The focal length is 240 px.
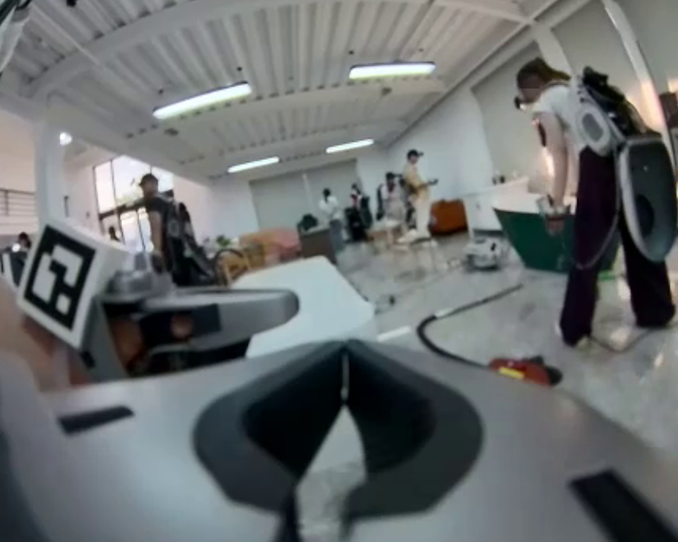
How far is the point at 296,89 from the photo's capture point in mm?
2943

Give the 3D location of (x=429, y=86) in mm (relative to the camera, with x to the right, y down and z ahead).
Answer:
(1630, -3222, 3239)

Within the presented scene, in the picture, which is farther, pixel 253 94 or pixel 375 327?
pixel 253 94

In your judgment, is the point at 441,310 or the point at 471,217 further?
the point at 471,217

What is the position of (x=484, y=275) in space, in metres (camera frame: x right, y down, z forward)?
(1.463, 0.091, 2.195)

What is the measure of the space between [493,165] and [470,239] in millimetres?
1363

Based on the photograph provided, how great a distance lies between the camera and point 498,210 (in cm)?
198.7

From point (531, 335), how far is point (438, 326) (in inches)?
24.51

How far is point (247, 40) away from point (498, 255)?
3.541 m

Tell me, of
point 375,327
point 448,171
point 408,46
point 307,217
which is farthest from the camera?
point 307,217

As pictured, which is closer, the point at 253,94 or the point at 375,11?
the point at 375,11

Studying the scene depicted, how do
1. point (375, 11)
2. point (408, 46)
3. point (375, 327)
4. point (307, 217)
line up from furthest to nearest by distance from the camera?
point (307, 217) → point (408, 46) → point (375, 11) → point (375, 327)

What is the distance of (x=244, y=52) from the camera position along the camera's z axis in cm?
188.7

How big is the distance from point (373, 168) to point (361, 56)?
3.431 metres

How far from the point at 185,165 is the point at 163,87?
8.925 feet

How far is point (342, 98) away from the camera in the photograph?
3179mm

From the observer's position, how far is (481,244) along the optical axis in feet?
7.950

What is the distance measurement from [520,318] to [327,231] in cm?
262.2

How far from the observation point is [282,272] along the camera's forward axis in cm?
188.3

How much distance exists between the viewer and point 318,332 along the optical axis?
75.7cm

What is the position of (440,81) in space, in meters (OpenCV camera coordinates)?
(1.864, -3.355, 3.214)

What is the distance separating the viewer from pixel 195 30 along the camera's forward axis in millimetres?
1349

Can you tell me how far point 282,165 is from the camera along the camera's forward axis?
5.502 meters
